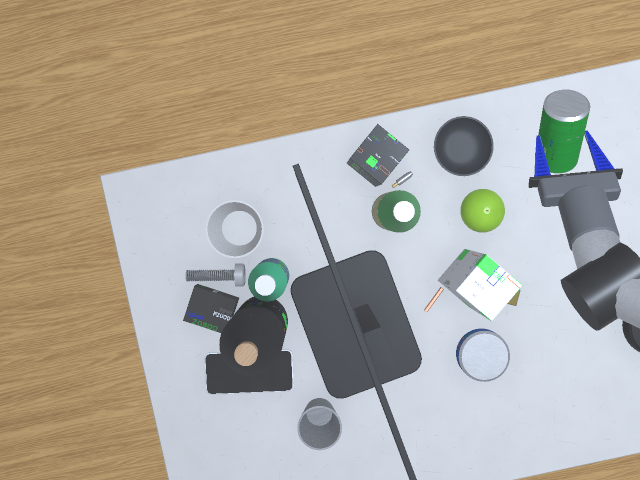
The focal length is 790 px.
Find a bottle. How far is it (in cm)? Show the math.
Position in the image: (254, 337)
Endpoints: (224, 328), (282, 343)
Span in the image = sqrt((282 - 224)**2 + (343 - 328)**2) = 60 px
Physical span ~ 8.3 cm
Depth = focal length * physical span / span in the image = 790 * 8.3 / 60 = 109.3 cm
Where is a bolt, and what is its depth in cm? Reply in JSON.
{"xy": [219, 275], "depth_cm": 130.8}
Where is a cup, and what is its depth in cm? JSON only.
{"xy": [319, 425], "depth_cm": 134.1}
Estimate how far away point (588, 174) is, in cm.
113.2
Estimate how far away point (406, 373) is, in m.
1.333
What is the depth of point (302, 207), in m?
1.331
